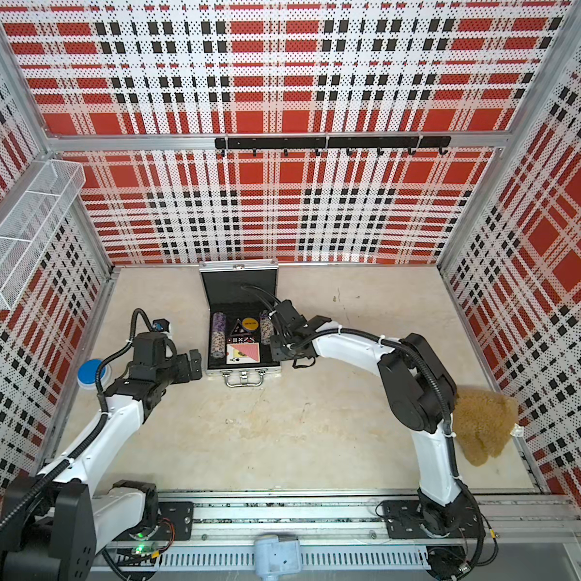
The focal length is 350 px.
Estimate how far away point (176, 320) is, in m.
1.10
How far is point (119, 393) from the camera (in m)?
0.60
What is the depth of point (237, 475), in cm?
81.0
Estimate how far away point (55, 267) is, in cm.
97.4
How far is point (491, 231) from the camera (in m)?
1.02
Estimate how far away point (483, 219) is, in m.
1.06
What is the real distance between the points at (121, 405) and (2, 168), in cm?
61.0
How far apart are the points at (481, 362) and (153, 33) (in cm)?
118.6
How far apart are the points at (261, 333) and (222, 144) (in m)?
0.51
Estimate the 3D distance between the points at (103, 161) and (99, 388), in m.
0.64
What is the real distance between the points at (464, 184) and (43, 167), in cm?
113.1
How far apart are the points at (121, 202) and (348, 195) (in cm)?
68.7
